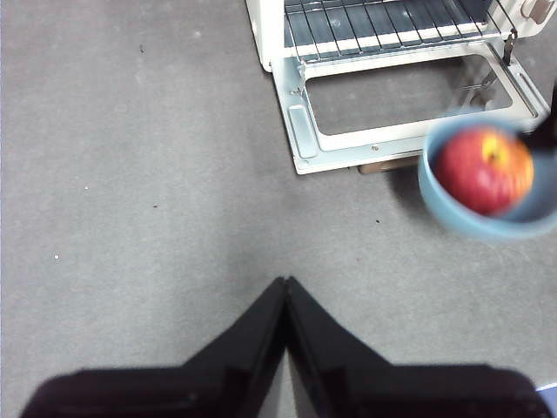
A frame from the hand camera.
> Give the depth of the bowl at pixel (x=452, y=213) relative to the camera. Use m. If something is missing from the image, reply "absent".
0.329
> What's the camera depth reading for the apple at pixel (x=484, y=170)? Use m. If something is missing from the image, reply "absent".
0.328
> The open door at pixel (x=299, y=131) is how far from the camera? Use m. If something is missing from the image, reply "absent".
0.414
